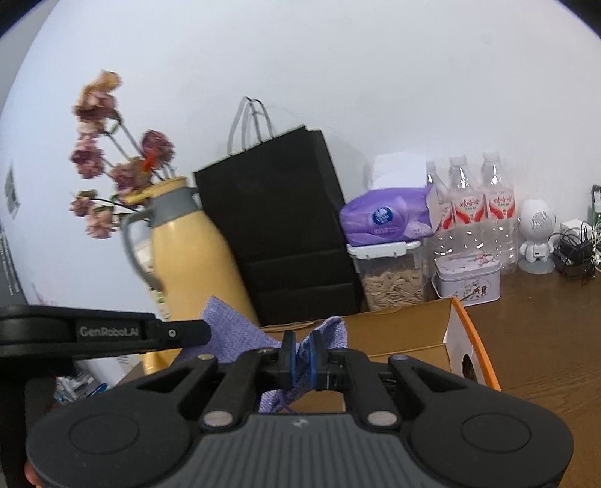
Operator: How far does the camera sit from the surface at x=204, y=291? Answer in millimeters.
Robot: 402
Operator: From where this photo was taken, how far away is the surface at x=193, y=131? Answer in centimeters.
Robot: 55.9
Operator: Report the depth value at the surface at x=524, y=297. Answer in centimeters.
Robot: 34.3
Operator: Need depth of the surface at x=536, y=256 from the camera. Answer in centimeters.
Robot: 38.3
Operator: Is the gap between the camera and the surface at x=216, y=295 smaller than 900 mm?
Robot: Yes.
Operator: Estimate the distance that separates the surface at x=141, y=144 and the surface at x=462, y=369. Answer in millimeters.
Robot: 575
